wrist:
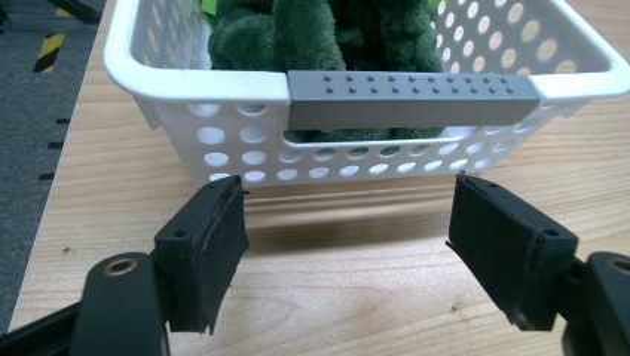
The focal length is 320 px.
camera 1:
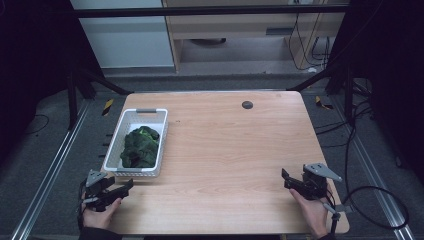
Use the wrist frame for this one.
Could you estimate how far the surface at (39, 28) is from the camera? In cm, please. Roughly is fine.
Approximately 104 cm.
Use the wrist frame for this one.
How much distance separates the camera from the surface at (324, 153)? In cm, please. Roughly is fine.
Approximately 13 cm.
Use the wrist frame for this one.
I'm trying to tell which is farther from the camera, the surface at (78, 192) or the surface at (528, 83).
The surface at (78, 192).
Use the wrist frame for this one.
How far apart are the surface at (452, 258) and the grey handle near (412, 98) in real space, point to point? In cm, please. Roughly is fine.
Approximately 9 cm.
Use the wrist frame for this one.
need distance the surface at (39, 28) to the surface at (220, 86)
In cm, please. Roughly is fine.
Approximately 137 cm.
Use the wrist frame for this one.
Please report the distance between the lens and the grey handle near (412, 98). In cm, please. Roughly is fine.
Approximately 9 cm.
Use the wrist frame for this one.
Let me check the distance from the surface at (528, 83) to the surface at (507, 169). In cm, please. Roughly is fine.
Approximately 9 cm.
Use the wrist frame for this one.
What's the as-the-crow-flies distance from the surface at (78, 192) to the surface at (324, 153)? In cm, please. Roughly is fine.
Approximately 11 cm.
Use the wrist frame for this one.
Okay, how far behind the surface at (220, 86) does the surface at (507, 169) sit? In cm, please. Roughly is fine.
Approximately 10 cm.
